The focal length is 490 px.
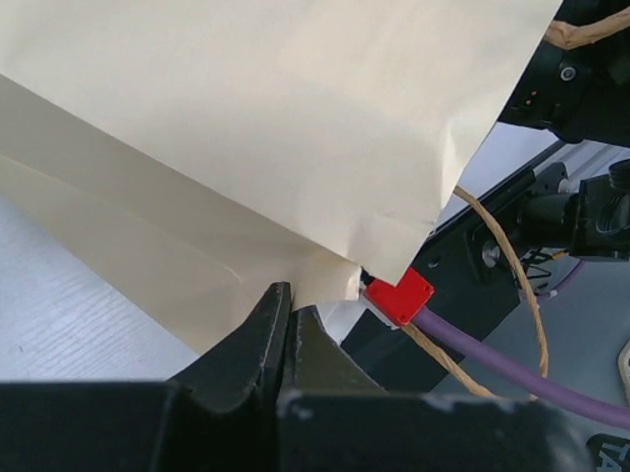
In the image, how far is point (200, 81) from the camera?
0.433ft

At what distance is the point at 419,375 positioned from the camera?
0.496m

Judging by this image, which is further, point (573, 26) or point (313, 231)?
point (573, 26)

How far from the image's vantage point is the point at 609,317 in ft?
2.350

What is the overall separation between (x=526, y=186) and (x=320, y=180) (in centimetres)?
50.6

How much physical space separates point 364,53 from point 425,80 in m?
0.019

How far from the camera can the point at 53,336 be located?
0.999ft

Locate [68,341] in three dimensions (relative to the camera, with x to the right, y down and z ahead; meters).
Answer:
(-0.158, 0.068, 0.310)

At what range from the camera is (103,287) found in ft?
1.052

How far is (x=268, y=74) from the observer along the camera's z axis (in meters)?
0.130

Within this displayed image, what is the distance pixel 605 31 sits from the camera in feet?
0.505

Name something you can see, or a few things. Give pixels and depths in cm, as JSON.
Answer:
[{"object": "bag", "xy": [224, 86], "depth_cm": 13.1}]

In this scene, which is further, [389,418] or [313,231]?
[313,231]

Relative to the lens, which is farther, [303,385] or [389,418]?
[303,385]

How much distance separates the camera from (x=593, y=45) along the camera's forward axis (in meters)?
0.166

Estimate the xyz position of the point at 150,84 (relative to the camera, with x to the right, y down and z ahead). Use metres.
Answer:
(-0.046, -0.042, 0.136)

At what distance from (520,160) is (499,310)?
0.177 metres

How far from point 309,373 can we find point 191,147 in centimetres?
7.6
